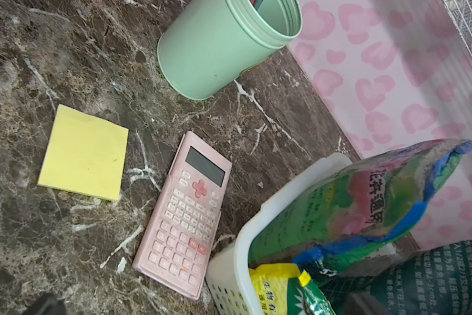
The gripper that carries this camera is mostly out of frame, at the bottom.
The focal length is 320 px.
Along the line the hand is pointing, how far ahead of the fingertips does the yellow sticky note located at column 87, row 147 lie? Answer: 21.5cm
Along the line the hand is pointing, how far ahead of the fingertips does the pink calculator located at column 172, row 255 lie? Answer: 17.8cm
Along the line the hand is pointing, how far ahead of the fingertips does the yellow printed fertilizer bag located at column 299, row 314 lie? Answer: 11.1cm
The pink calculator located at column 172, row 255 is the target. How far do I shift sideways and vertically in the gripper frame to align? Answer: Left: 3.3cm, down: 17.1cm
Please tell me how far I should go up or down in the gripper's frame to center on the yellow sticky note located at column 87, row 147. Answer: Down: 7.3cm
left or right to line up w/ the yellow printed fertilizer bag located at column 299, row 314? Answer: Right
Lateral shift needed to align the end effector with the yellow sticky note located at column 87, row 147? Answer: Left: 11.8cm
